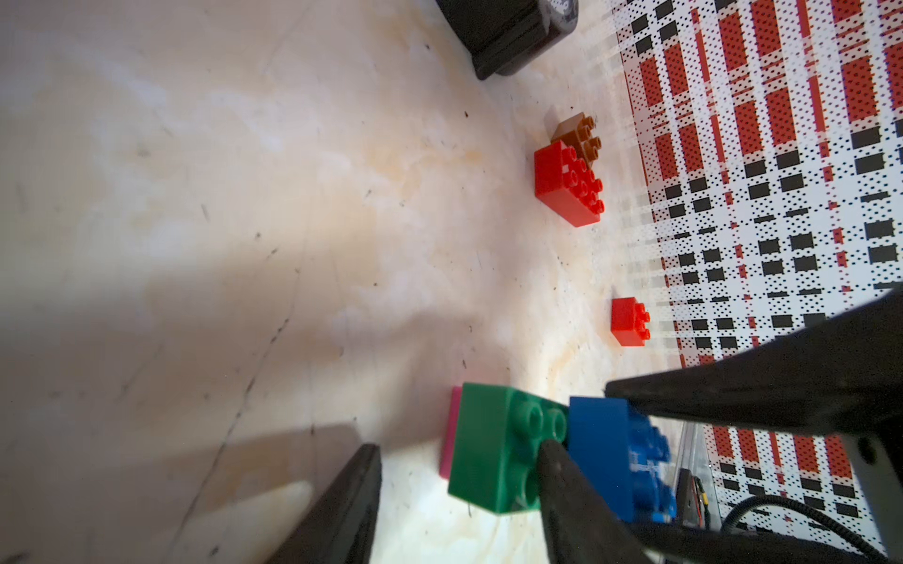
- Is the axis the gripper points along within 3 cm of the green block at <506, 419>?
(a) Yes (b) No
- a
- Need to move the gripper toward the red block at <569, 189> — which way sideways should it go?
(a) right (b) left
- a
- which way do i move the gripper sideways to line up with the black clock?
(a) left (b) right
- b
- Compared with the red block at <569, 189>, is the green block at <506, 419> down or up in the picture?
(a) down (b) up
- a
